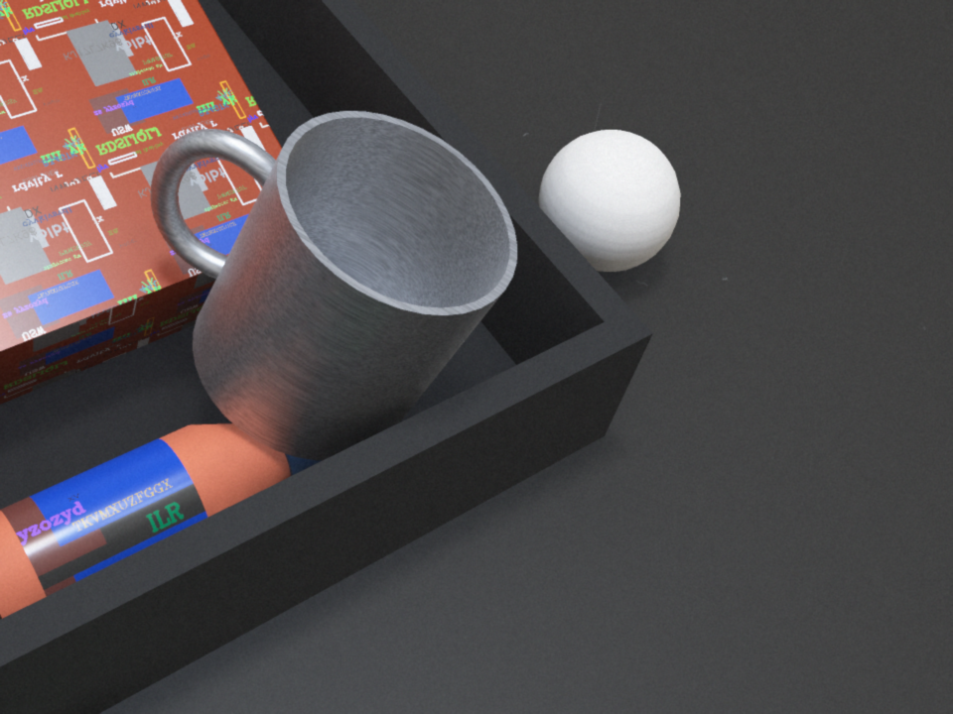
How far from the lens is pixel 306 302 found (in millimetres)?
387

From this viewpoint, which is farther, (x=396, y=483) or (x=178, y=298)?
(x=178, y=298)

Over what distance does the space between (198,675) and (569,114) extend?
362 millimetres

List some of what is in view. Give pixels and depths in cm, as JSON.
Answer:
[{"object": "ball", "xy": [612, 198], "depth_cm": 53.2}, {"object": "bottle", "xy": [129, 507], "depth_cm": 41.4}]

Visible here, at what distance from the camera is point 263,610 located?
0.439 m

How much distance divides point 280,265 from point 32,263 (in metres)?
0.117

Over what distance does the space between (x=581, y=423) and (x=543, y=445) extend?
0.065 ft

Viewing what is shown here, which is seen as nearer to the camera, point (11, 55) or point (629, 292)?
point (11, 55)

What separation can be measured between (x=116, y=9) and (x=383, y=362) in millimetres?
210

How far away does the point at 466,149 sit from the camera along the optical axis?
20.08 inches

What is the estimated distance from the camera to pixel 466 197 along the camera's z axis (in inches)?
17.38

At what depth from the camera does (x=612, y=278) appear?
0.582 m

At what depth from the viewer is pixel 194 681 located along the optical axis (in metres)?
0.431

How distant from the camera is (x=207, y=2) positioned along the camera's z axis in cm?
64.8

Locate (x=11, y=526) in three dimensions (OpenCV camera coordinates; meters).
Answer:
(-0.157, 0.057, 0.403)

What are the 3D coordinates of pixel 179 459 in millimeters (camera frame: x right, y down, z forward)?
(-107, 37, 427)

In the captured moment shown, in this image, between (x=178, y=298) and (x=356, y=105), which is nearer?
(x=178, y=298)

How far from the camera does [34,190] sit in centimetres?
45.5
